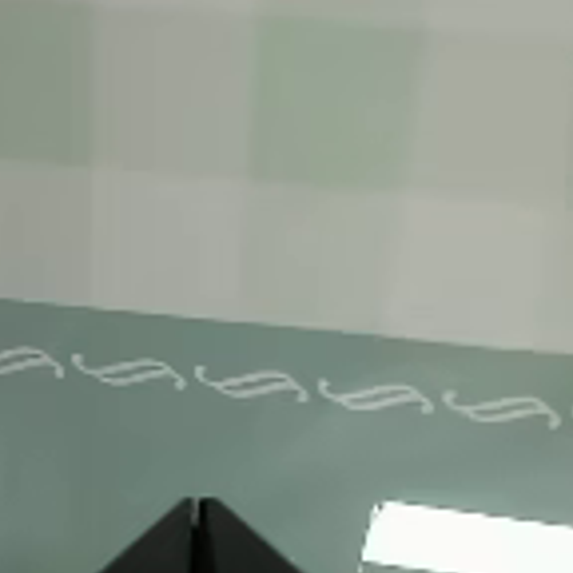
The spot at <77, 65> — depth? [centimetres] Approximately 23.7 centimetres.
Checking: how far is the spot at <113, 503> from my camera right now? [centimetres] About 29.3 centimetres.
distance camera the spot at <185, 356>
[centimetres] I'd say 27.2 centimetres.
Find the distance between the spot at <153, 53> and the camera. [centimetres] The camera is 23.8 centimetres from the spot at <153, 53>.
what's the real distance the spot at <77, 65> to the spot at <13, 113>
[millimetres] That's roughly 22 millimetres.
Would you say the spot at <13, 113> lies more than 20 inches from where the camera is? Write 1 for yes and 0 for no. 0
